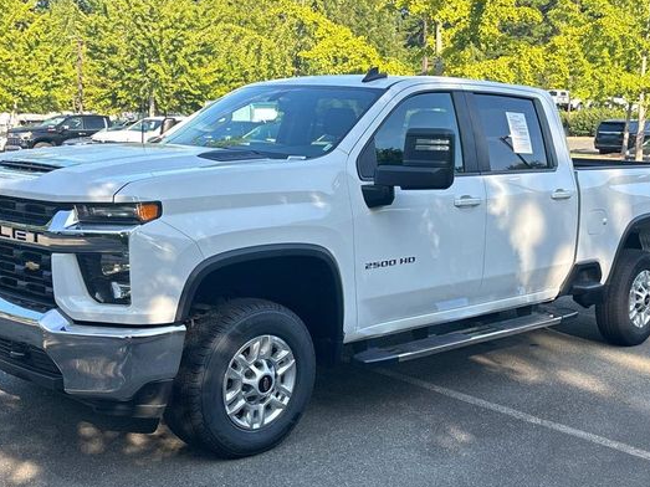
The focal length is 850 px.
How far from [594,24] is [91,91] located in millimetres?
33203

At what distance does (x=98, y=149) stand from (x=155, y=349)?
4.66ft

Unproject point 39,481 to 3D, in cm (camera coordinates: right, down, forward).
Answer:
(-136, 114, 404)

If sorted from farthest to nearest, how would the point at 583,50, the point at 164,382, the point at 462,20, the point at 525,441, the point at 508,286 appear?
the point at 583,50 → the point at 462,20 → the point at 508,286 → the point at 525,441 → the point at 164,382

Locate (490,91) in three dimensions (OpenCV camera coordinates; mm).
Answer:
(1126, -1036, 5784)

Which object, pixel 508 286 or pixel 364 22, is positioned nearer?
pixel 508 286

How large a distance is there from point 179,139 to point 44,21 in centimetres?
4077

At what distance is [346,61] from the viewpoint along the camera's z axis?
22.6m

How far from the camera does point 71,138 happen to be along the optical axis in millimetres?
32966

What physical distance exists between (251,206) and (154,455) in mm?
1402

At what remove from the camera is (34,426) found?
15.5 feet

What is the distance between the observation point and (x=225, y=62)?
131 feet

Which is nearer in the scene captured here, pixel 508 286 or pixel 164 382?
pixel 164 382

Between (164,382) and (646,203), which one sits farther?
(646,203)

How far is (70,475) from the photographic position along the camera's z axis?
411 centimetres

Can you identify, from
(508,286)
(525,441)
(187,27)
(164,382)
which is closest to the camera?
(164,382)

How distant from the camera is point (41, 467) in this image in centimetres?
419

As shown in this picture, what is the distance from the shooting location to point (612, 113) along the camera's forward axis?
47870mm

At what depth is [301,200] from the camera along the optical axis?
4.41 m

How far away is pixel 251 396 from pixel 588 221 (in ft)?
10.4

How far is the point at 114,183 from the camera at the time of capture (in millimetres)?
3854

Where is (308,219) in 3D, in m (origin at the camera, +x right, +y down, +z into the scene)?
(-0.08, -0.13, 4.41)

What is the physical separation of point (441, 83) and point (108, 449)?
2991 millimetres
